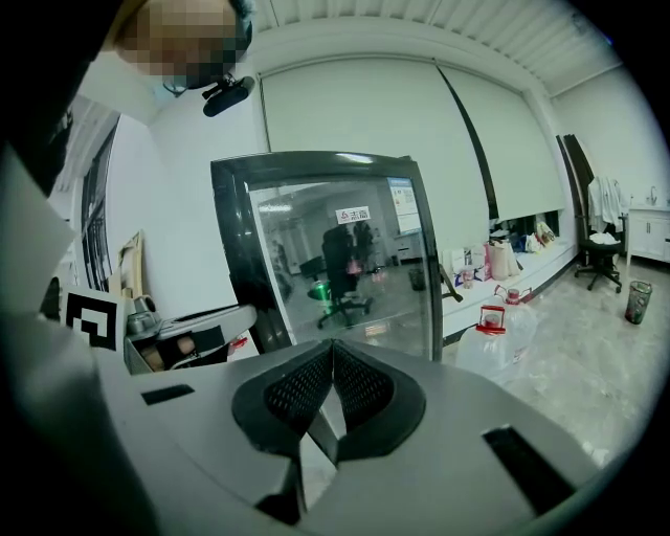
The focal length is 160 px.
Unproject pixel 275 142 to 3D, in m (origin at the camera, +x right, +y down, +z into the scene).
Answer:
(-0.434, -0.885, 0.945)

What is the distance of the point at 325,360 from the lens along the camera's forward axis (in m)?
0.09

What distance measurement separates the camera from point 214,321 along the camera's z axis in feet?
0.39

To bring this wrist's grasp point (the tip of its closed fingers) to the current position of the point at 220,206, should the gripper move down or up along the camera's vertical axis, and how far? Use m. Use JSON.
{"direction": "up", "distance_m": 0.119}

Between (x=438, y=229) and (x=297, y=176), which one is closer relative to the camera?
(x=297, y=176)

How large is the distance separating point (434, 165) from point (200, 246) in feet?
5.93

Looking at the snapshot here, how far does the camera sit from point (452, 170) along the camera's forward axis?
980 mm

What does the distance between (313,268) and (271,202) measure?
0.329 ft

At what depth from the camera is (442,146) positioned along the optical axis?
0.95 m

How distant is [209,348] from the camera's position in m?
0.11

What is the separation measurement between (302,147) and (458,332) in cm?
184.6

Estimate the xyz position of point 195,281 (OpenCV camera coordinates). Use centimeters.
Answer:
(-101.8, 12.0, 92.6)

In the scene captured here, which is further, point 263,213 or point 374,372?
point 263,213

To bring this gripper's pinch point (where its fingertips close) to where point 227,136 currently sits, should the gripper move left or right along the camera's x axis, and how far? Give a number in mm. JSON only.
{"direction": "left", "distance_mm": 745}

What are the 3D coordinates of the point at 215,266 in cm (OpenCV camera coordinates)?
(-81.6, 1.3, 92.3)

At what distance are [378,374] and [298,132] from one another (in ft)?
4.48

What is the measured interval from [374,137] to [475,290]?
1420 millimetres

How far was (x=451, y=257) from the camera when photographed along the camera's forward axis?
108.9 centimetres

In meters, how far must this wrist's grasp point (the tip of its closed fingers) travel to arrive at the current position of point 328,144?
1.23

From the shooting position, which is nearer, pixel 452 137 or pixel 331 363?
pixel 331 363

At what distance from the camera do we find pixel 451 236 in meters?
1.06

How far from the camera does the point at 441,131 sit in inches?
36.58

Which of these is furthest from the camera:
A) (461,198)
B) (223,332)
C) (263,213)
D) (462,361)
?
(461,198)

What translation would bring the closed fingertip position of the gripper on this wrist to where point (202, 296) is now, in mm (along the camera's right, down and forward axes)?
(-960, 182, 835)

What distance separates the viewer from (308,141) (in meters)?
0.95

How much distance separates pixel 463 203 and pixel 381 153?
760mm

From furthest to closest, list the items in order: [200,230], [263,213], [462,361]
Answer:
[200,230]
[462,361]
[263,213]
